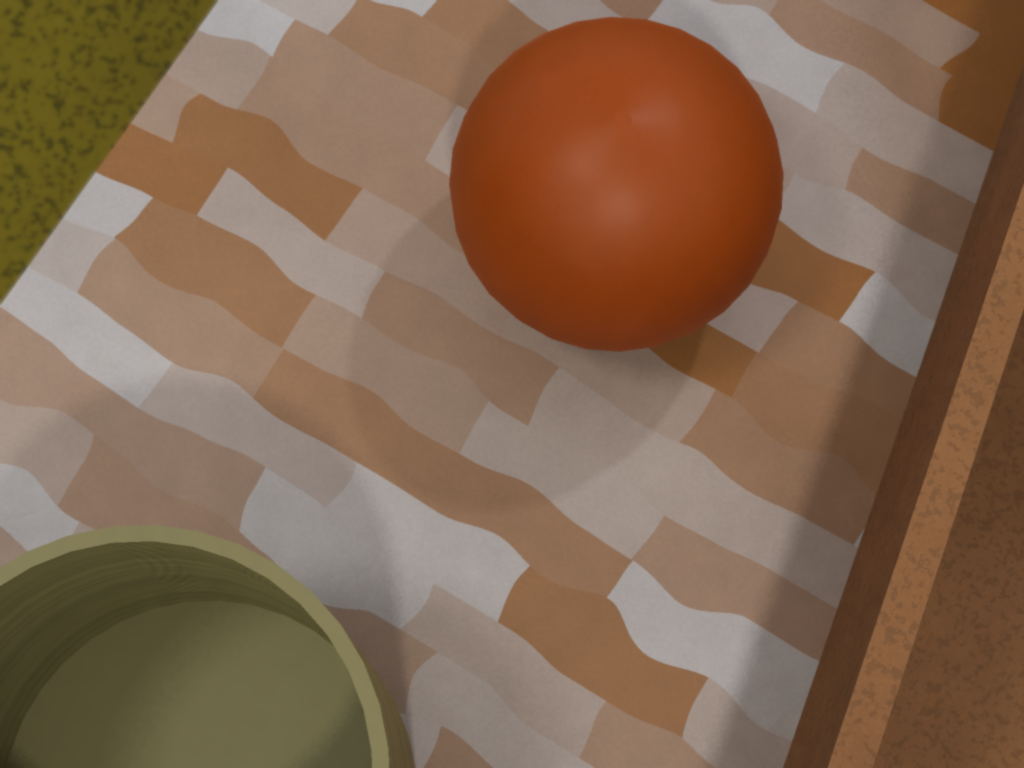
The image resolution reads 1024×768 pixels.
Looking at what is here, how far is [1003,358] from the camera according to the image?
0.350m

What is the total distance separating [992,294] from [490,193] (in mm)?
100

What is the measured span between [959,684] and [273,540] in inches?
6.04

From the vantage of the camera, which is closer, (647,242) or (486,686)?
(647,242)

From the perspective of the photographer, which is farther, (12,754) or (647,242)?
(12,754)

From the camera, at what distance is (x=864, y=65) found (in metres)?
0.447

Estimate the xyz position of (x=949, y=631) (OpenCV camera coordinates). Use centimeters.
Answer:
(9.5, 5.4, 40.9)

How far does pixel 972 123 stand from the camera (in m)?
0.443

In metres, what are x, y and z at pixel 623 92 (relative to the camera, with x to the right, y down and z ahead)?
(0.022, -0.057, 0.370)

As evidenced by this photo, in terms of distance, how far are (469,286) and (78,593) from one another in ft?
0.384

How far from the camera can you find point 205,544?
0.340 metres

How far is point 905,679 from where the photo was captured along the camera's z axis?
407 millimetres

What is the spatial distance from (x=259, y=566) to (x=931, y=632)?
0.509ft

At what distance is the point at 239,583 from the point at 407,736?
0.054m

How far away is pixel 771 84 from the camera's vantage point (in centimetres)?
44.6

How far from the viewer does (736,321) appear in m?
0.431

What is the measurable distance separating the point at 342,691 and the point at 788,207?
5.94 inches

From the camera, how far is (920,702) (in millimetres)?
405

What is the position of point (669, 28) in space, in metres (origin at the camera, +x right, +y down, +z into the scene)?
(0.033, -0.073, 0.389)

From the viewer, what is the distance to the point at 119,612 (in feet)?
1.320
